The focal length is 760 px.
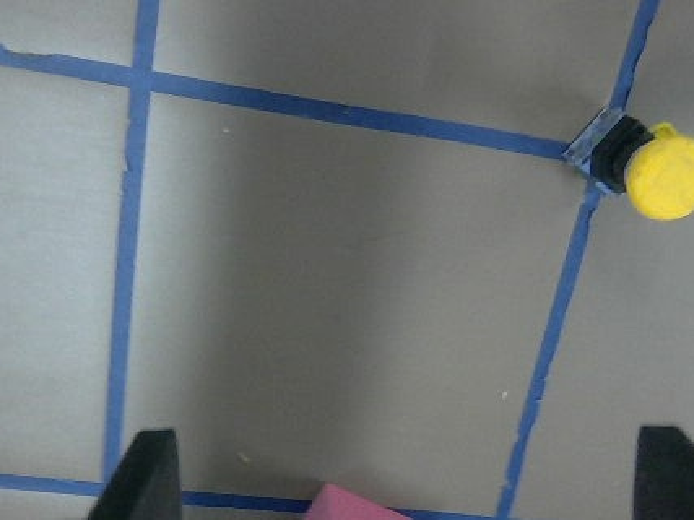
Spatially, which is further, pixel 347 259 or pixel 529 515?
pixel 529 515

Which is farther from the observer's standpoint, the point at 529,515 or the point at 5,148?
the point at 529,515

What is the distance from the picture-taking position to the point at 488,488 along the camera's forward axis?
465mm

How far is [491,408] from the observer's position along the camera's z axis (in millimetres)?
446

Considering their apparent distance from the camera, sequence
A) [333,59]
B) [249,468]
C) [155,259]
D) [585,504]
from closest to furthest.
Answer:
[333,59]
[155,259]
[249,468]
[585,504]

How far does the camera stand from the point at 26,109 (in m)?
0.368

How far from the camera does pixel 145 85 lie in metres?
0.369

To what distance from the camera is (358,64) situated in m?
0.373

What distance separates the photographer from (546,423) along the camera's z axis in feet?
1.485

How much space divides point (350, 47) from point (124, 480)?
0.287m

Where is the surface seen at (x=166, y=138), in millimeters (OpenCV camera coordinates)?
(-90, -60, 378)

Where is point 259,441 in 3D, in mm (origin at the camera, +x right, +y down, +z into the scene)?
(-51, 105, 441)

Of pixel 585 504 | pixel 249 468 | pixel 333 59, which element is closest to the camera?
pixel 333 59

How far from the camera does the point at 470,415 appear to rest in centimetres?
44.7

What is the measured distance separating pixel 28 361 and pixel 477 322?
0.809 ft

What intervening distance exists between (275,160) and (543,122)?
0.456 ft

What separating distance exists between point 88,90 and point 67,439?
197mm

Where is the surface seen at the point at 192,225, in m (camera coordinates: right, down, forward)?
(-0.080, -0.018, 0.394)

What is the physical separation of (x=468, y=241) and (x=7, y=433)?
0.911ft

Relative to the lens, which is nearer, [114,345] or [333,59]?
[333,59]

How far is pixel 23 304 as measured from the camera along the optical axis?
1.318ft

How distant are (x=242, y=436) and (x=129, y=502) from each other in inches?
13.02

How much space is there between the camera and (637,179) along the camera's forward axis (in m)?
0.326
